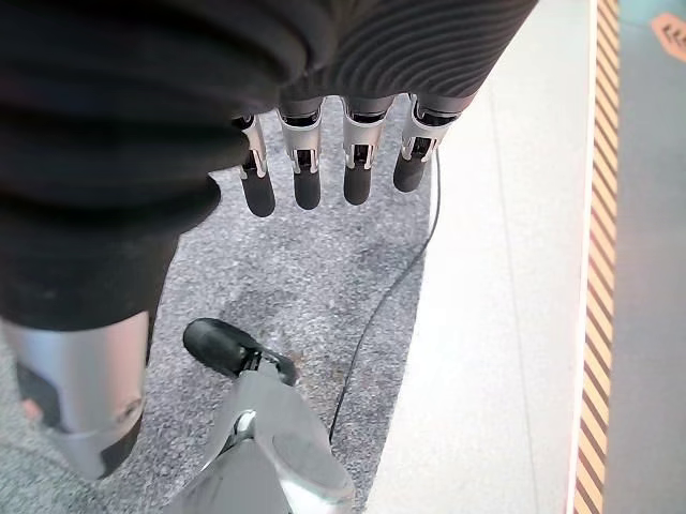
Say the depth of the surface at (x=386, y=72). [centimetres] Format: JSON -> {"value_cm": 9.2}
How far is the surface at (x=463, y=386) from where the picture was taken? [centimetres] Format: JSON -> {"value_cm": 68.2}
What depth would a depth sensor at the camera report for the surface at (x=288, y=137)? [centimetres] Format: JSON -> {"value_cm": 14.0}
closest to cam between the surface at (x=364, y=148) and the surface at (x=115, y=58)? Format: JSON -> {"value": "surface at (x=115, y=58)"}
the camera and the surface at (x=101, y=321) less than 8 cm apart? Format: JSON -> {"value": true}
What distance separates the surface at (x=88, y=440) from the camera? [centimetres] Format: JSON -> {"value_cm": 7.5}
